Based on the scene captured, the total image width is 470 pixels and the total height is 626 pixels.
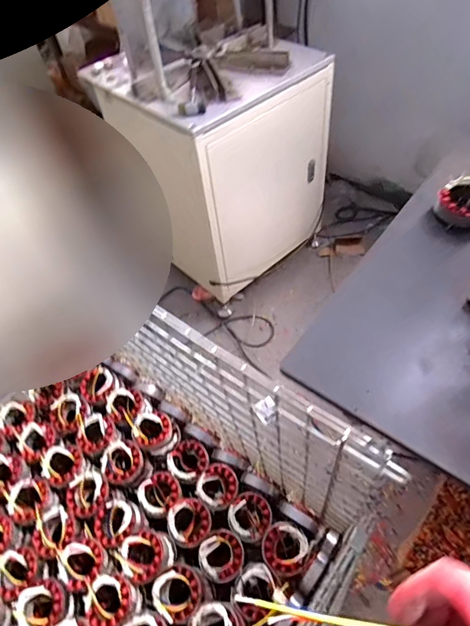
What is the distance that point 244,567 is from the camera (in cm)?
81.2

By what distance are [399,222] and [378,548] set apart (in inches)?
34.79

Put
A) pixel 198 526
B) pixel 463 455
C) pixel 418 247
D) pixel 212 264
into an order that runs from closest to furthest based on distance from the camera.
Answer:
pixel 463 455
pixel 418 247
pixel 198 526
pixel 212 264

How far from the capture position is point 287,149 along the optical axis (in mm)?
1351

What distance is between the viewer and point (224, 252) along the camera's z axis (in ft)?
4.489

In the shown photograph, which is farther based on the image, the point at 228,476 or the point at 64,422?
the point at 64,422

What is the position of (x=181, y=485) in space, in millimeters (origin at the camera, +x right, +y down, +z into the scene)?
(-117, 374, 923)

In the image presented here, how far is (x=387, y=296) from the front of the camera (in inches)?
24.72

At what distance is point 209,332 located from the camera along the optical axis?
1587mm

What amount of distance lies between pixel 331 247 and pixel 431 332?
46.59 inches

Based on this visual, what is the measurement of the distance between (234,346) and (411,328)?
0.966 metres

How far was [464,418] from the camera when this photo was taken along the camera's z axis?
0.519 meters

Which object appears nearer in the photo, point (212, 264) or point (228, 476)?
point (228, 476)

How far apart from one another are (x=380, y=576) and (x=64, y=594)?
0.763 metres

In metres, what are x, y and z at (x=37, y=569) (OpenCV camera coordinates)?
(-0.383, 0.497, 0.821)

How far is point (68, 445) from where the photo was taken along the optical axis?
98.8cm

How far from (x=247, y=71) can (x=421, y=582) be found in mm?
1268

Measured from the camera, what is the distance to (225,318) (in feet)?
5.247

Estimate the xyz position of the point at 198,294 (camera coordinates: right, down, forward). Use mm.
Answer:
(-144, -71, 1666)

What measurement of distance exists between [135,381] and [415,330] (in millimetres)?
715

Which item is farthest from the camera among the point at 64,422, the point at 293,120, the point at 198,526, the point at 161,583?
the point at 293,120

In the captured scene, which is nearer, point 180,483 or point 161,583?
point 161,583

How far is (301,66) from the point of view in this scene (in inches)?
46.93
